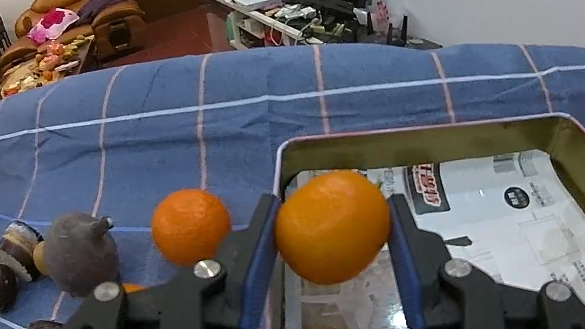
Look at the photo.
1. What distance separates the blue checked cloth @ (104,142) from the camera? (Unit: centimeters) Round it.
approximately 23 cm
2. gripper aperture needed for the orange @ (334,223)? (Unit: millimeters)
approximately 36 mm
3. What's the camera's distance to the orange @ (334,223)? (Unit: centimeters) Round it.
approximately 10 cm
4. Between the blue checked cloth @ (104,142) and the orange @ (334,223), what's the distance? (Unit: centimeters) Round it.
approximately 23 cm
